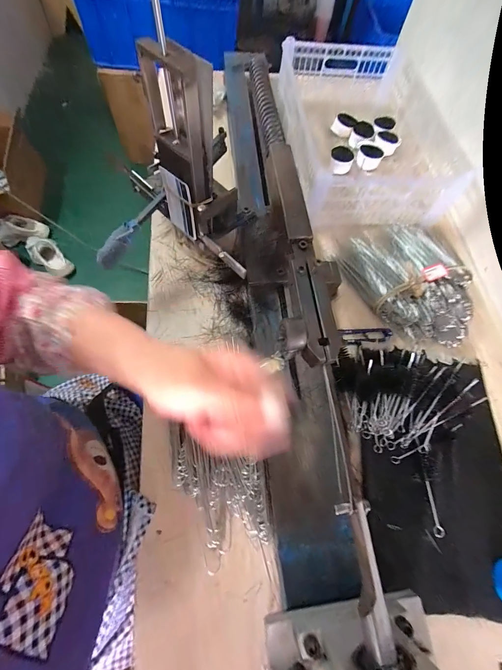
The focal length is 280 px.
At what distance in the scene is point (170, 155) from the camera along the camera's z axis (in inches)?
13.38

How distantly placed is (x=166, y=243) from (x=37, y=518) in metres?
0.417

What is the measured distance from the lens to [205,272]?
0.474 m

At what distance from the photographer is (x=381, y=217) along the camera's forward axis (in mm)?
551

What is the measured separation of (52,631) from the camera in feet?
0.591

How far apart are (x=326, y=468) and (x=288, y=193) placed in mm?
333

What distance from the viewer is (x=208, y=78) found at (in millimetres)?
253

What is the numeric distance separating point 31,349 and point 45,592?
193mm

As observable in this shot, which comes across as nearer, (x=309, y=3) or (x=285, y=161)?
(x=285, y=161)

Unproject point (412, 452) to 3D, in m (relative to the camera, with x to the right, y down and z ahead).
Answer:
(0.213, 0.155, 0.371)

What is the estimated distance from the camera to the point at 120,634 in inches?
12.86

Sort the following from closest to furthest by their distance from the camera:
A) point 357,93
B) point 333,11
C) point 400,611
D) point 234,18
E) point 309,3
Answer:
1. point 400,611
2. point 357,93
3. point 234,18
4. point 333,11
5. point 309,3

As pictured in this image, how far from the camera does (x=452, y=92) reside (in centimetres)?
52.9

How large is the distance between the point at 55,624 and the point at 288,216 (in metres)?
0.399

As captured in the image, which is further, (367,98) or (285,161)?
(367,98)

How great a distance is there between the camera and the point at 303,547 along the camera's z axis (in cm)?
30.7

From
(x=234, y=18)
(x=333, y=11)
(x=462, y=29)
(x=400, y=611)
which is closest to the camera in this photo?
(x=400, y=611)

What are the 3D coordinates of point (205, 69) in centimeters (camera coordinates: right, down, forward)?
(-4.0, -23.1, 24.5)

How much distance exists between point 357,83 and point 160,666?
3.332 ft

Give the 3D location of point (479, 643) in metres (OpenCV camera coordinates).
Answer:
(0.256, 0.346, 0.316)

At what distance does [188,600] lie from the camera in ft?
1.034

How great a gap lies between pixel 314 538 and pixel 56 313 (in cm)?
34.9

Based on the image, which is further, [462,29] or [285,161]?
[462,29]
